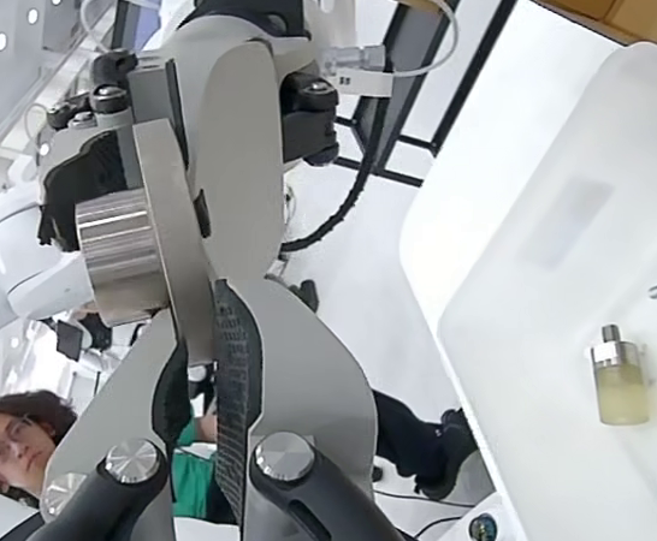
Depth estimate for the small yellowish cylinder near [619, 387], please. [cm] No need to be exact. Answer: Approximately 34 centimeters.
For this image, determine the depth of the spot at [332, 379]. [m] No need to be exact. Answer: Somewhere near 0.10 meters.
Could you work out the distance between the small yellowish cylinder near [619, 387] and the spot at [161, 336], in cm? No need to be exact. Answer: Looks like 31 centimeters.
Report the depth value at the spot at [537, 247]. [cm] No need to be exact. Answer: Roughly 37 centimeters.
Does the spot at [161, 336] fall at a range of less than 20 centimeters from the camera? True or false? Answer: True.
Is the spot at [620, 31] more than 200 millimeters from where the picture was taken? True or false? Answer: True.
